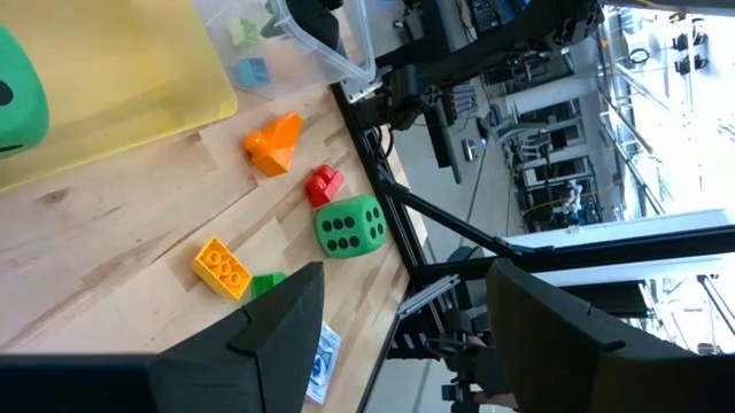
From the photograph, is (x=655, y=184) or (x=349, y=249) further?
(x=655, y=184)

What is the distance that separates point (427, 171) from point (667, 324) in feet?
11.63

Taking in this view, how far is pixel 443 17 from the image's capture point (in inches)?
38.72

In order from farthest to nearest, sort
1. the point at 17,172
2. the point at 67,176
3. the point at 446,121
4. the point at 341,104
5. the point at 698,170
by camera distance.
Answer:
1. the point at 698,170
2. the point at 446,121
3. the point at 341,104
4. the point at 67,176
5. the point at 17,172

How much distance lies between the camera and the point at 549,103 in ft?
15.68

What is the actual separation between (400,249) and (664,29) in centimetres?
522.8

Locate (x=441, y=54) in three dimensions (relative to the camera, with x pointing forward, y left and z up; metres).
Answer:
(0.998, -0.191, 0.418)

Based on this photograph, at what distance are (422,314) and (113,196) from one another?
2.218ft

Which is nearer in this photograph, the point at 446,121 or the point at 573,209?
the point at 446,121

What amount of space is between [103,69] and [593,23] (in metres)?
0.56

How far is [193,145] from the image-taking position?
1.283 ft

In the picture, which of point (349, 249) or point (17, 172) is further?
point (349, 249)

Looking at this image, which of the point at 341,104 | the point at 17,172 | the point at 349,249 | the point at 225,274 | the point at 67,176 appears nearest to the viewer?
the point at 17,172

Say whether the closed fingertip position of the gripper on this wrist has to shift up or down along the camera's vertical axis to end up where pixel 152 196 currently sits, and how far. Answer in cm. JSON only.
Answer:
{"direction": "up", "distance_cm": 3.1}

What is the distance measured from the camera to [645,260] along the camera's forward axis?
24.08 inches

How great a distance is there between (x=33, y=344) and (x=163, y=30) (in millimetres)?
290

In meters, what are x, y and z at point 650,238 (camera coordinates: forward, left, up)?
(0.610, -0.464, -0.047)

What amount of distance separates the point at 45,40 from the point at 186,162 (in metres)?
0.14

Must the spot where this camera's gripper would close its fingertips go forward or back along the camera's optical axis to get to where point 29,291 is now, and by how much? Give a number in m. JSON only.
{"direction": "forward", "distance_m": 0.144}

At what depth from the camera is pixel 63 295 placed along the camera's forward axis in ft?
0.88

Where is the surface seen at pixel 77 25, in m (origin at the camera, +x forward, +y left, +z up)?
(0.312, 0.248, 0.156)

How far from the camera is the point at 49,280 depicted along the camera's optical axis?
264 millimetres

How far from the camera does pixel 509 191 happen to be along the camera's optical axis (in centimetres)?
510.8

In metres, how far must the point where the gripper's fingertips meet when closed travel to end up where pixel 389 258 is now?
0.64

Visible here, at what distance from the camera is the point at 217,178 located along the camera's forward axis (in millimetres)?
412

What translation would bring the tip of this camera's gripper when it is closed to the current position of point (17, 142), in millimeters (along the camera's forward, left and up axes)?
(103, 214, 58)

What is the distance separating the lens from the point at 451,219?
720 millimetres
